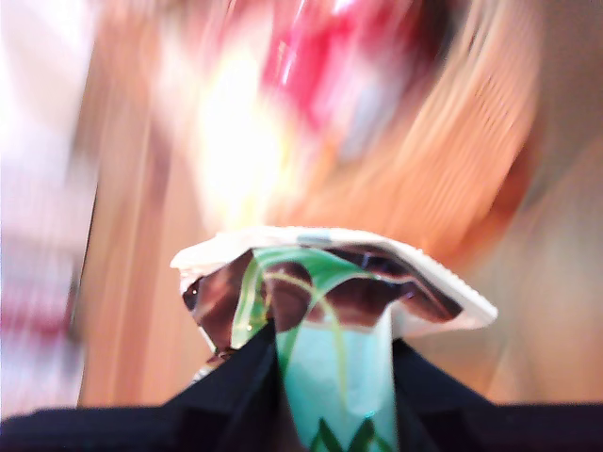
the white-green bag located at x=330, y=301 distance to camera: 95mm
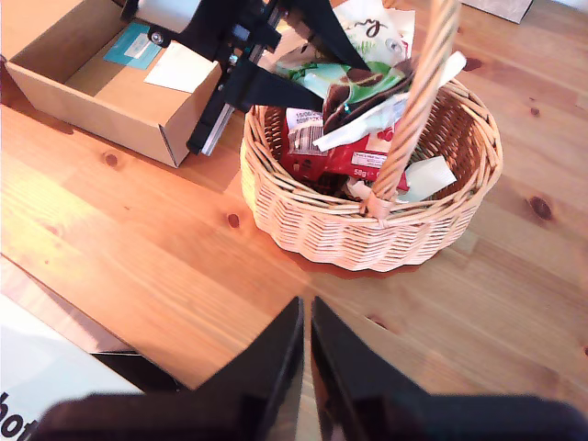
the basket located at x=367, y=229 distance to camera: 309mm
